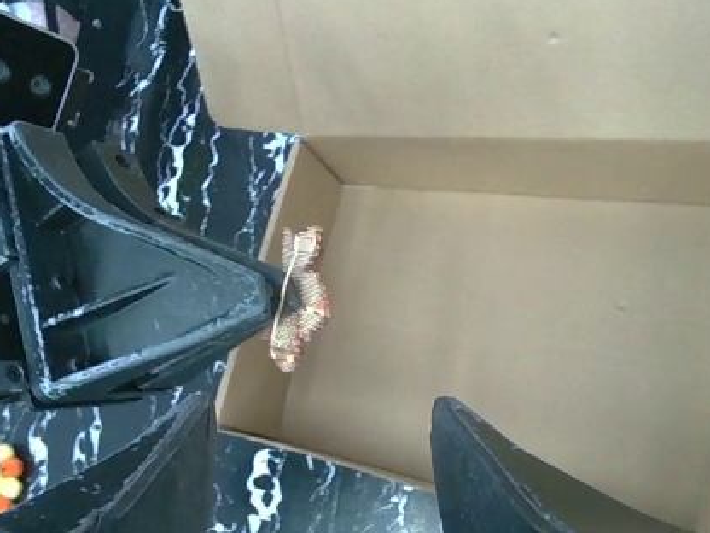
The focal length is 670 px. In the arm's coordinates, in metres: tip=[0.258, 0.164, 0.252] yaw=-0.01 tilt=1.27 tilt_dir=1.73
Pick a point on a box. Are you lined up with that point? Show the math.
Box: pixel (548, 105)
Spot straight below the gripper: (546, 503)
Gap right in the image ≈ 0.040 m
Gap up in the image ≈ 0.179 m
Image right, in the arm's axes = (cos(yaw), sin(yaw)) = (cos(-0.01), sin(-0.01)) = (1.000, -0.010)
Image up, in the arm's axes = (-sin(yaw), cos(yaw)) = (0.010, 1.000)
Move = gap right × image right + gap up × image up = 0.040 × (1.000, -0.010) + 0.179 × (0.010, 1.000) = (0.042, 0.179) m
Goal = tip + move = (0.258, 0.164) + (0.042, 0.179) = (0.300, 0.343) m
Length of the move = √(0.042² + 0.179²) = 0.184 m
Lined up (within 0.02 m)? 0.184 ≥ 0.02, so no
